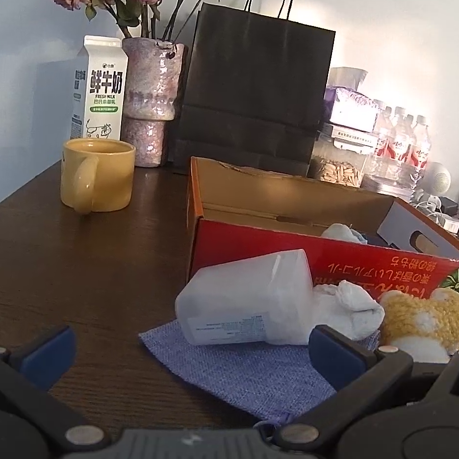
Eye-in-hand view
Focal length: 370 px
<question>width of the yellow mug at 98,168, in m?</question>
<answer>0.09 m</answer>
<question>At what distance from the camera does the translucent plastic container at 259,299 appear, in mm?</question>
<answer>210 mm</answer>
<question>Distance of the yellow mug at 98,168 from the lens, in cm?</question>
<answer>42 cm</answer>
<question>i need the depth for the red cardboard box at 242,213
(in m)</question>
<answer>0.52 m</answer>
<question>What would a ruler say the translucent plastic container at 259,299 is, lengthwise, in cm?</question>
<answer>9 cm</answer>
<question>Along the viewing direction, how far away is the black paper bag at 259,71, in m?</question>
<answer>0.60 m</answer>
